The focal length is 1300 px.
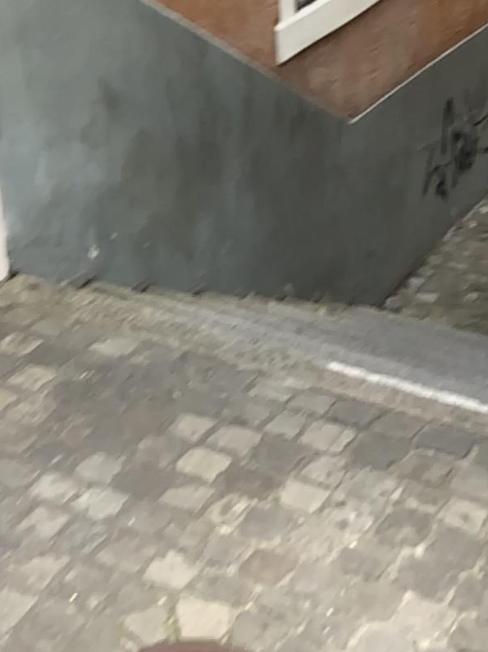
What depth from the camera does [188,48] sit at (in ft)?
13.1

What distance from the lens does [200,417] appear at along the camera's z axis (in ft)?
9.25

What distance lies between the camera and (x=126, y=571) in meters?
2.36

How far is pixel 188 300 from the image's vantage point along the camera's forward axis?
3525mm

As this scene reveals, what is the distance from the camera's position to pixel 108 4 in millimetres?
3539

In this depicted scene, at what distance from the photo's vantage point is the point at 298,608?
2265 mm

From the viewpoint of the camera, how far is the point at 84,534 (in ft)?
8.05

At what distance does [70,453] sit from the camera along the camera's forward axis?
2686 mm

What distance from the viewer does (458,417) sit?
280 cm
